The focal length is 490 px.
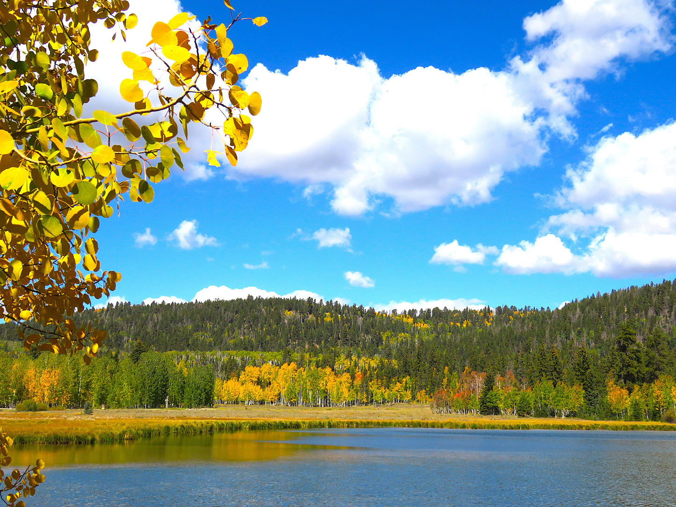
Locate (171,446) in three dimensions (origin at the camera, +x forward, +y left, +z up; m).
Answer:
(51.84, 17.74, -20.61)

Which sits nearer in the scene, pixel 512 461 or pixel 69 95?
pixel 69 95

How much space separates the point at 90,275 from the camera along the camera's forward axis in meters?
3.39

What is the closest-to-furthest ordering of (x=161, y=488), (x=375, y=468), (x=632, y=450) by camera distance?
(x=161, y=488) < (x=375, y=468) < (x=632, y=450)

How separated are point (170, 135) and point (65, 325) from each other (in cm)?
189

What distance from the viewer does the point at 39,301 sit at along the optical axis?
319 cm

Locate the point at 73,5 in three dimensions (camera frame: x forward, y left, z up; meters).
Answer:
(3.16, 1.72, 1.62)

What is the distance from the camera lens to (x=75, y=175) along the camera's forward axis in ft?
6.29

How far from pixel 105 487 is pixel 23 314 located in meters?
31.6

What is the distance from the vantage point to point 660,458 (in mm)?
49062

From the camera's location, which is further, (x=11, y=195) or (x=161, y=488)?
(x=161, y=488)

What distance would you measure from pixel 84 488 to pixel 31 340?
31.5m

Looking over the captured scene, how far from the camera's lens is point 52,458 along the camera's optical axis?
40000 millimetres

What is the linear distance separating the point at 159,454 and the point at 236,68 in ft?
163

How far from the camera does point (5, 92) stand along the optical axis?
2.36 metres

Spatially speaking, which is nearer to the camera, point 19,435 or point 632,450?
point 19,435

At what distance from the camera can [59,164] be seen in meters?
1.88

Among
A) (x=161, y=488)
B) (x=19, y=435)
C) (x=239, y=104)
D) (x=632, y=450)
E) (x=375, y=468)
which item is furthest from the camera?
(x=632, y=450)

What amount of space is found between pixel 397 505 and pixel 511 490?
9.84m

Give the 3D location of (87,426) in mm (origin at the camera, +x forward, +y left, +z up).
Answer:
(56344, 29107, -20119)

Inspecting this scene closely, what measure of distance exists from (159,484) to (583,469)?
3466 cm

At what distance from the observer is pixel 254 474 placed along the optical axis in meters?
35.9

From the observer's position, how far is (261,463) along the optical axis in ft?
136
